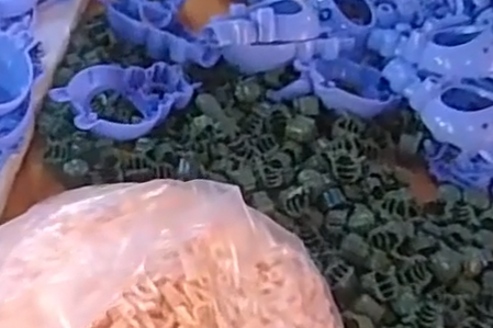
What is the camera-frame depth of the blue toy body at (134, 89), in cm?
46.8
